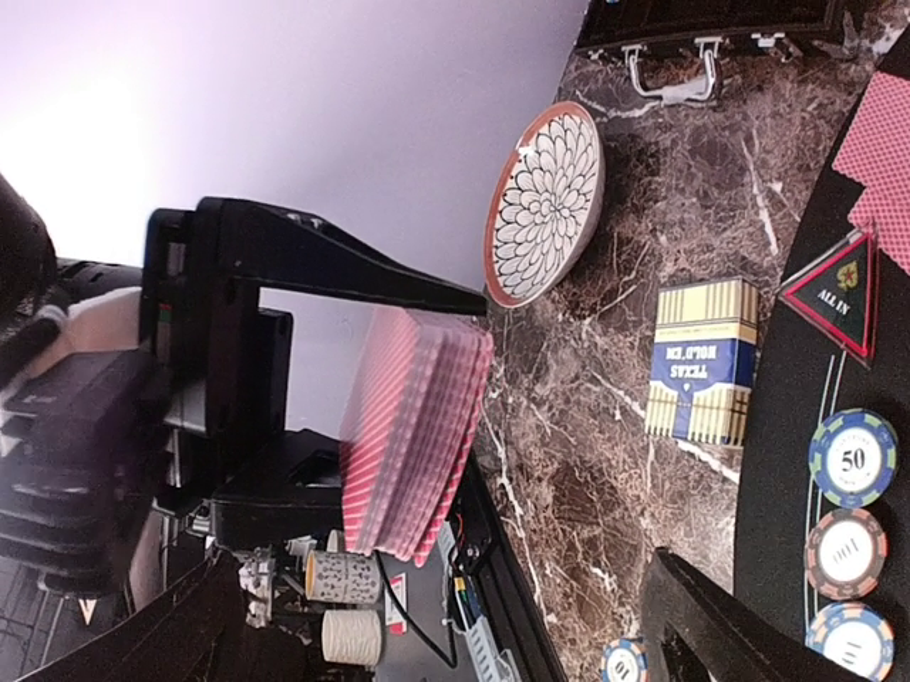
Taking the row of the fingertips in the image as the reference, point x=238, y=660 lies below it.
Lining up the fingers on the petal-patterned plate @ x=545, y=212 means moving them 10.1 cm right and 0.3 cm up.
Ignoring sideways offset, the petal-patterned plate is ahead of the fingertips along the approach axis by 41.6 cm.
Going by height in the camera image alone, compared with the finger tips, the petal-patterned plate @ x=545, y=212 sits higher.
